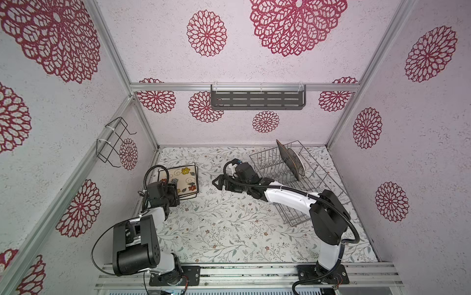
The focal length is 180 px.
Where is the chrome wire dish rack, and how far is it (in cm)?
(291, 164), 104.7 cm
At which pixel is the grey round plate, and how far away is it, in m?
(297, 161), 0.917 m
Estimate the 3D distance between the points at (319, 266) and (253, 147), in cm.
76.5
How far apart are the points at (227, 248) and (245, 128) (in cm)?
71.5
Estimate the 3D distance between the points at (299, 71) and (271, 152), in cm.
43.7
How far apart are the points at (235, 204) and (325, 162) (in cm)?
64.0
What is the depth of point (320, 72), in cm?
90.4
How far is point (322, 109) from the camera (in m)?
1.077
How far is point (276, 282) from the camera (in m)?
0.752
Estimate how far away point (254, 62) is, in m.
0.870
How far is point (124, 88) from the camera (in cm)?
91.7
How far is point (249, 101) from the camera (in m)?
0.952
